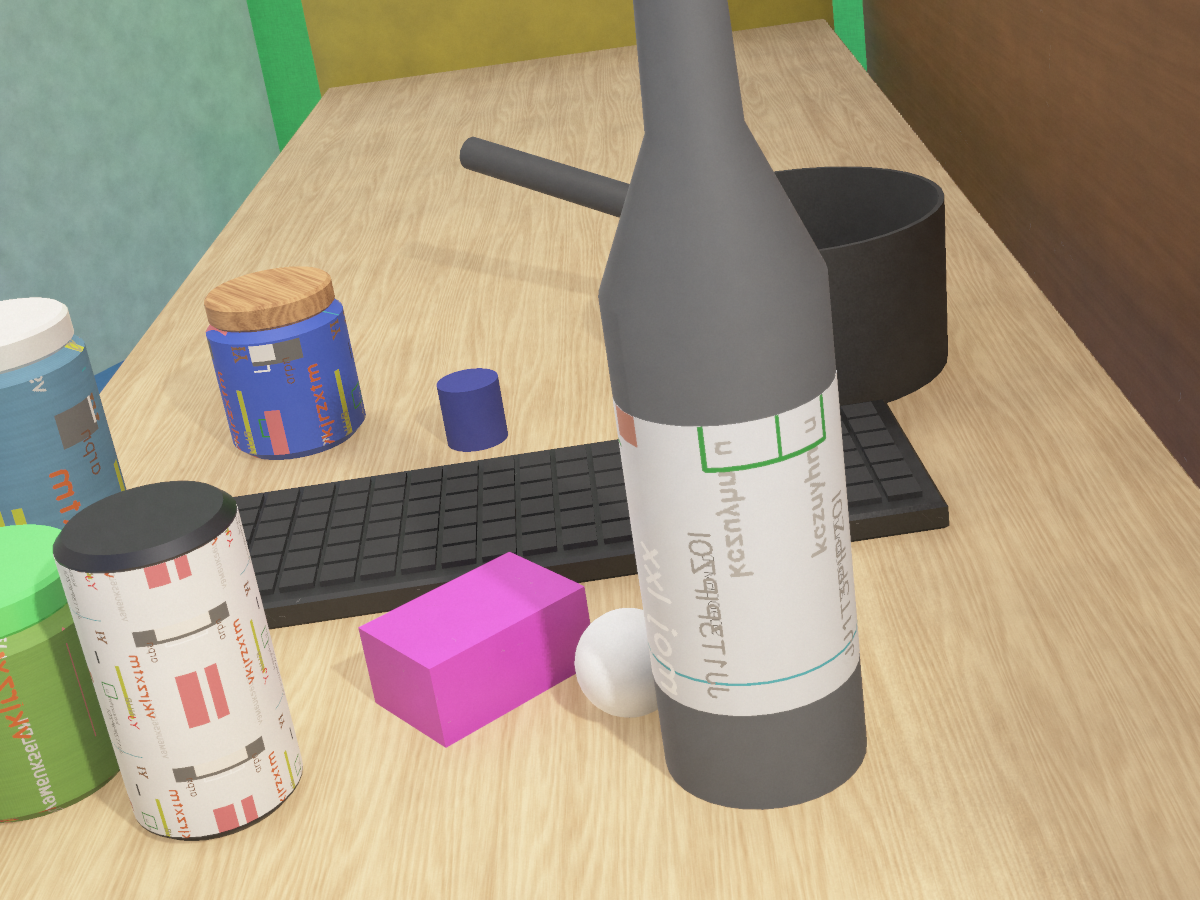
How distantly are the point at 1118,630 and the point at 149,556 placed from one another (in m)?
0.376

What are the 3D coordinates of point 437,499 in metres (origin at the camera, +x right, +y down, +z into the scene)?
(-0.082, 0.025, 0.807)

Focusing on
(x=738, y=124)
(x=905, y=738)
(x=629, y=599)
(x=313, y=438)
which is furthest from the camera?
(x=313, y=438)

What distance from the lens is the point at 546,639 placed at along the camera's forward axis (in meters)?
0.656

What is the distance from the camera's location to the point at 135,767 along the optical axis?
58.9cm

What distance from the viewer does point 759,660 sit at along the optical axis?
54.6 centimetres

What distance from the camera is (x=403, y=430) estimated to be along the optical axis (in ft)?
3.090

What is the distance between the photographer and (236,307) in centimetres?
88.9

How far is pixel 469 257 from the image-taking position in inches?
49.03

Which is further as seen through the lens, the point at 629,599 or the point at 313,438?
the point at 313,438

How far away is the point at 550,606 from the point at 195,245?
3.781 m

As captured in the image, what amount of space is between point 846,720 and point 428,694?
0.541 ft

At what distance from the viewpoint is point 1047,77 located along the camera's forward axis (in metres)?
1.126

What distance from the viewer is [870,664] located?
647 millimetres

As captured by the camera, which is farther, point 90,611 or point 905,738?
point 905,738

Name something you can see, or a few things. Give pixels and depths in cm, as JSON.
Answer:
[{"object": "ball", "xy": [617, 664], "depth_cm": 61.2}, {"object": "block", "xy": [475, 647], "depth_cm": 63.2}]

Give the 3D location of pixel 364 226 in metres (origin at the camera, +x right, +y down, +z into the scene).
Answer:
(-0.201, -0.191, 1.372)

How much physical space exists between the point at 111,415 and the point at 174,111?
129.95 inches
